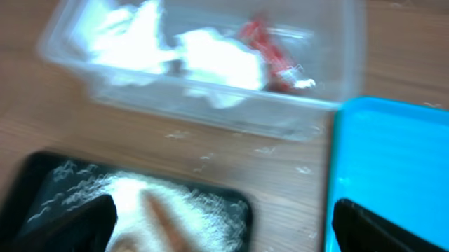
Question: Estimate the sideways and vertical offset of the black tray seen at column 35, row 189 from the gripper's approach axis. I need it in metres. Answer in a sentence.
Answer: Go 0.226 metres left and 0.114 metres down.

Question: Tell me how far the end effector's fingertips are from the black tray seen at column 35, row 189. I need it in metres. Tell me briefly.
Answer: approx 0.288 metres

